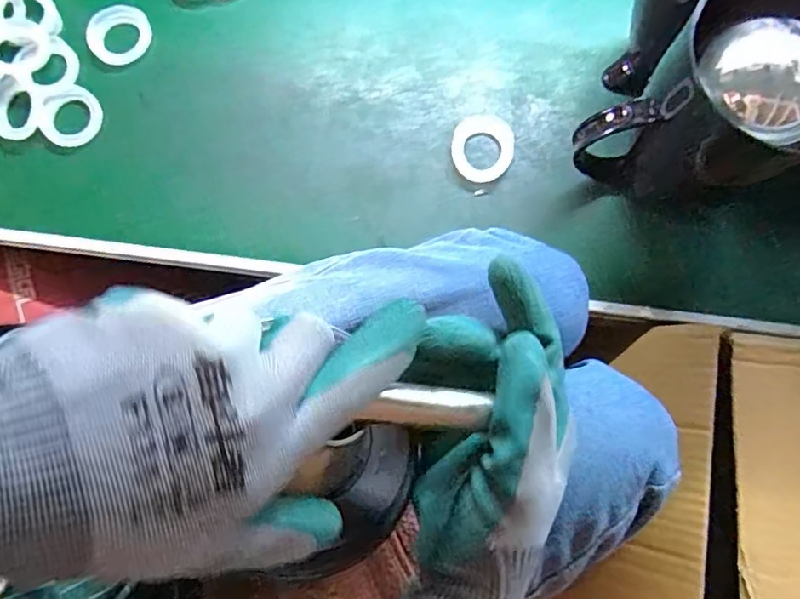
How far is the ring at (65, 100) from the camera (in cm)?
54.6
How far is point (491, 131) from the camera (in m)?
0.528
